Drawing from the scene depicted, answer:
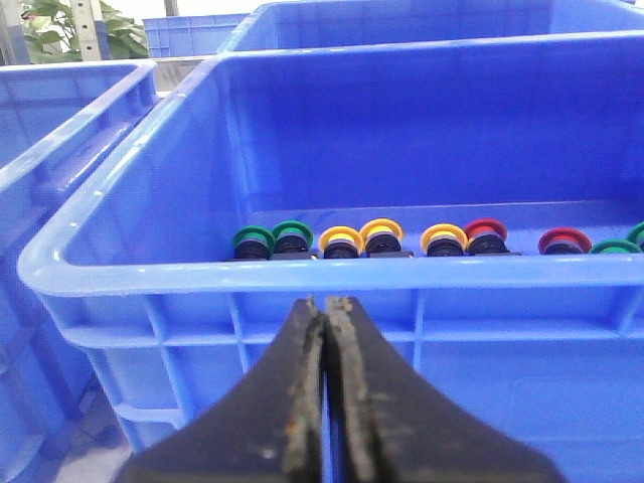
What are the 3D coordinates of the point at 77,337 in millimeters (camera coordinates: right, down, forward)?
(-91, 44, 185)

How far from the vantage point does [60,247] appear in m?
0.189

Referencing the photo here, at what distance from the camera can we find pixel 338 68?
42.8cm

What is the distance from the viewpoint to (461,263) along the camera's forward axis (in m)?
0.168

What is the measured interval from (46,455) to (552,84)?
0.457 meters

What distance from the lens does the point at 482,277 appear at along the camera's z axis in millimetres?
163

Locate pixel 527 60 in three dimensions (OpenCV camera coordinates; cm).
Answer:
(17.4, -13.4, 42.2)

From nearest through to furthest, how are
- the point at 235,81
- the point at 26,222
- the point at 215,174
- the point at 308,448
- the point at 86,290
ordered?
1. the point at 308,448
2. the point at 86,290
3. the point at 26,222
4. the point at 215,174
5. the point at 235,81

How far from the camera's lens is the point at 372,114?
1.478 ft

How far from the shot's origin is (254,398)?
0.076m

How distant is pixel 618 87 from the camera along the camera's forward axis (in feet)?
1.417

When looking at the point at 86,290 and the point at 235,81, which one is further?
the point at 235,81

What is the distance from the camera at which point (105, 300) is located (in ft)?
0.582

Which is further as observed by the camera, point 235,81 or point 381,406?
point 235,81

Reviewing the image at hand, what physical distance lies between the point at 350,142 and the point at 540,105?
6.76 inches

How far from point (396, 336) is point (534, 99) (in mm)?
337

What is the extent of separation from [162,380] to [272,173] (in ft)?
1.007

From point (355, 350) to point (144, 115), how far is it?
36.3 centimetres

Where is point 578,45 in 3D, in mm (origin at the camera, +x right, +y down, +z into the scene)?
(213, -144, 415)

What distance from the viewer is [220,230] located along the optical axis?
406 millimetres

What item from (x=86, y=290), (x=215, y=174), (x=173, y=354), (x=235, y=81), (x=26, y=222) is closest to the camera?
(x=86, y=290)

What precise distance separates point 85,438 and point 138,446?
0.263 ft

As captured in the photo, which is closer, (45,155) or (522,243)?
(45,155)
